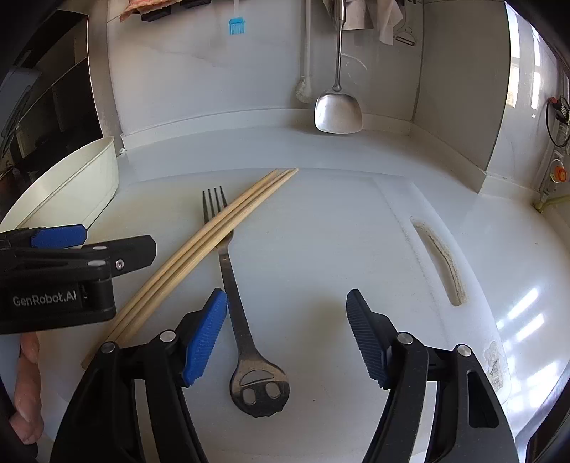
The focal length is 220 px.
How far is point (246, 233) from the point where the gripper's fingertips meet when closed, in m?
0.068

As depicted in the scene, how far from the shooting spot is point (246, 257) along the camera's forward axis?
15.2 cm

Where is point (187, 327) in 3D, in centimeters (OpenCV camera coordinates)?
(-4.0, 3.5, 7.8)

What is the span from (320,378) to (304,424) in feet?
0.085

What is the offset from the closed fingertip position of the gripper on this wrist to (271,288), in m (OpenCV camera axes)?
(-0.010, -0.008, 0.005)

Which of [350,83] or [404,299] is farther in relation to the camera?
[350,83]

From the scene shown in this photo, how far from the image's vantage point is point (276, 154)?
0.303 m

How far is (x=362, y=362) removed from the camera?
99 mm

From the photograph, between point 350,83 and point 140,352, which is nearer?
point 140,352

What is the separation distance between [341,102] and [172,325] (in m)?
0.422

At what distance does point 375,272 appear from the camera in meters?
0.141

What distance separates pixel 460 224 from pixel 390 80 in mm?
392

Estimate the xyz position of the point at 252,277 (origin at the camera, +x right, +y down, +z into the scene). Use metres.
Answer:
(-0.022, 0.022, 0.140)

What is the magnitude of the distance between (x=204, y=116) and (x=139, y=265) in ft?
1.427

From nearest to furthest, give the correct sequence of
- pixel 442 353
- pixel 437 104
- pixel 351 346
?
pixel 442 353 → pixel 351 346 → pixel 437 104

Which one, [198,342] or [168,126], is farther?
[168,126]

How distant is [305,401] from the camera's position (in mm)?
86

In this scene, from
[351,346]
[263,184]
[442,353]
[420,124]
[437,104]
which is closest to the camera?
[442,353]

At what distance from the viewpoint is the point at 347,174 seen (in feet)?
0.789

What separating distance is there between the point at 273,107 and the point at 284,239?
387 mm

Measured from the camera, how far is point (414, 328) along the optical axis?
11.0 cm

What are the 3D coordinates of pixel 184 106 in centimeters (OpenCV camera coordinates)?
(-23.1, -30.9, 38.8)

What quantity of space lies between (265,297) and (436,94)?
52.9 centimetres

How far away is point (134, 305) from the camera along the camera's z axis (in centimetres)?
11.4

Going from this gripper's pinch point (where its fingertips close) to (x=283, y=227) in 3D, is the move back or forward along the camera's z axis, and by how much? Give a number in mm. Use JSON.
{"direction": "forward", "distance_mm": 45}

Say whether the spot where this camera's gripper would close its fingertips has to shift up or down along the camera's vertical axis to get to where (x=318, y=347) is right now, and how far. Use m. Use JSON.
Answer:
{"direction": "down", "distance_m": 0.019}

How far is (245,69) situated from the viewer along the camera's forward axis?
348 mm
